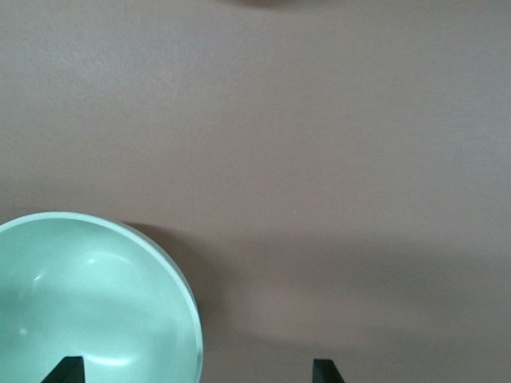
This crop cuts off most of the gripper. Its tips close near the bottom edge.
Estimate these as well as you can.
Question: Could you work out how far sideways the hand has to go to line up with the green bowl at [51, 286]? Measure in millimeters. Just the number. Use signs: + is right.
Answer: -96

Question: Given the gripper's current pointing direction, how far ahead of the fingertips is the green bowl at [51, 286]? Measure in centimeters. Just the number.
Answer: 7.7

